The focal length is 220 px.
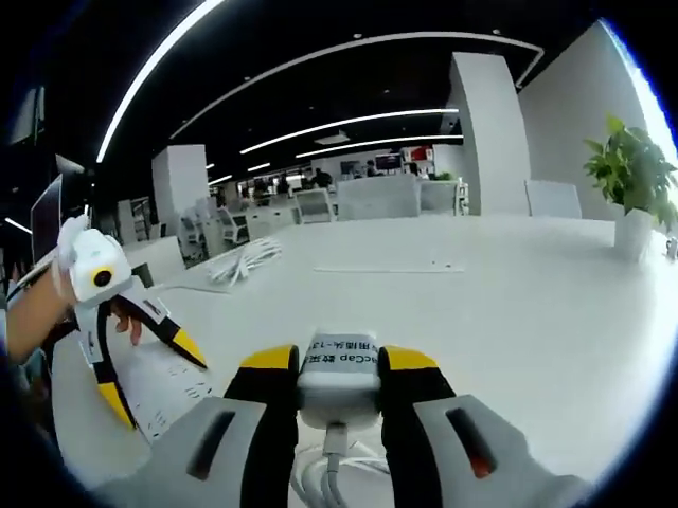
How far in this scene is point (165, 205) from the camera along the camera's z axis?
3588 millimetres

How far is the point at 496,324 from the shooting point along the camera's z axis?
0.20m

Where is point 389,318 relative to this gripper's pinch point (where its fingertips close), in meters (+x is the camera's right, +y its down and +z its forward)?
(0.050, 0.026, 0.134)

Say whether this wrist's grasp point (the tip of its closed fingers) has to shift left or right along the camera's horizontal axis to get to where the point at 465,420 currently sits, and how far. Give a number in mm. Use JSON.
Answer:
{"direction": "right", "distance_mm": 26}

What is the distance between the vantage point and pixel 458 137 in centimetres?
436.0

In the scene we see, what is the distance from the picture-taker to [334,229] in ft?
2.83

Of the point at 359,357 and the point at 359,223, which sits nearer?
the point at 359,357

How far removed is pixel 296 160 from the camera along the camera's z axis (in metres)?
4.90

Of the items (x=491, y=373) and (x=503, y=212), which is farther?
(x=503, y=212)

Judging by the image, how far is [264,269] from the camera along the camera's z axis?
0.50m

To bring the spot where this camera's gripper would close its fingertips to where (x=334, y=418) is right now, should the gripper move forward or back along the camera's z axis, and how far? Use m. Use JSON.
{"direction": "back", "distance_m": 0.051}

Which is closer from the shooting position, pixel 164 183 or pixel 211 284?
pixel 211 284

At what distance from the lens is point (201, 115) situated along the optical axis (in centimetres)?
301.1

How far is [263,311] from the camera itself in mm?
314

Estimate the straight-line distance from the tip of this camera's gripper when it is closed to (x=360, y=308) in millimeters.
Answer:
168

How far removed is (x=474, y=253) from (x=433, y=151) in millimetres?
5220

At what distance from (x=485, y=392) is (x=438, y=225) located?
25.95 inches

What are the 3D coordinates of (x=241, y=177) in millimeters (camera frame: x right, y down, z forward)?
(-2475, -1880, 5039)

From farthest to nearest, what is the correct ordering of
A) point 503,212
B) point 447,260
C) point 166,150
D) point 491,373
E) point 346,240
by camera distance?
1. point 166,150
2. point 503,212
3. point 346,240
4. point 447,260
5. point 491,373

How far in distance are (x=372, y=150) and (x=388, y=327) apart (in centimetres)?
525.1

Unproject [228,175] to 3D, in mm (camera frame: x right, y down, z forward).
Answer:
(-2848, -1971, 5010)

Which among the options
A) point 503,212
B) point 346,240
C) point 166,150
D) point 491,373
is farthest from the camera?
point 166,150

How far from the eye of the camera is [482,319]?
21.7 cm

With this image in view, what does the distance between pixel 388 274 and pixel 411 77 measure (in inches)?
151.19

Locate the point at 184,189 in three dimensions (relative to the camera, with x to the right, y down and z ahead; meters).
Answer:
(-3.150, -1.265, 3.656)

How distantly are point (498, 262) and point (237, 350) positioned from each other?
1.482ft

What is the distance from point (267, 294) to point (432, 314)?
0.27 meters
